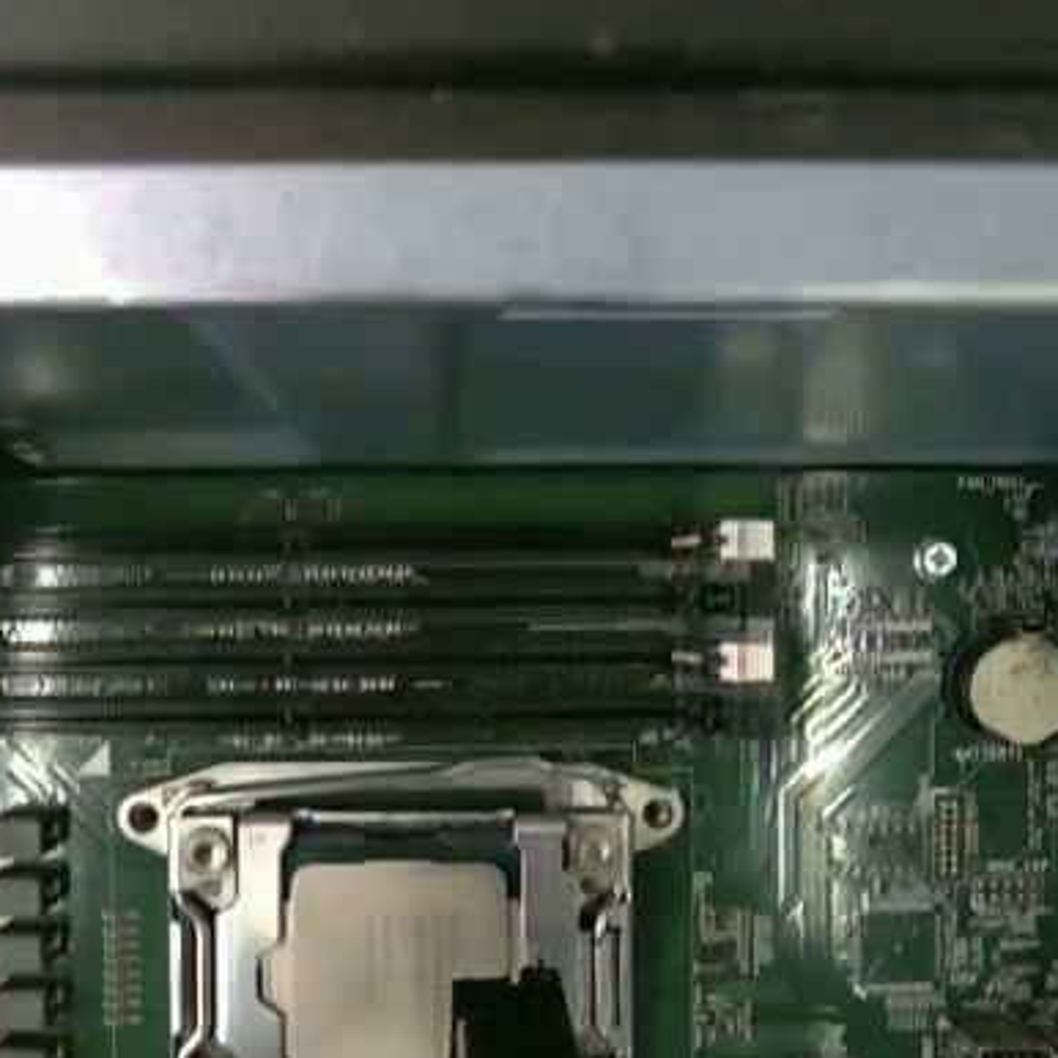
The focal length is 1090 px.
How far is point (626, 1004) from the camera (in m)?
0.195
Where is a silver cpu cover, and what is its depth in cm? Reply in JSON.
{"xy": [338, 889], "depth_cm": 19.1}
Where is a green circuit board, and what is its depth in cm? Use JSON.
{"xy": [886, 886], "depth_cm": 20.1}
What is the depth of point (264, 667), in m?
0.198
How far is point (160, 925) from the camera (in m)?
0.199
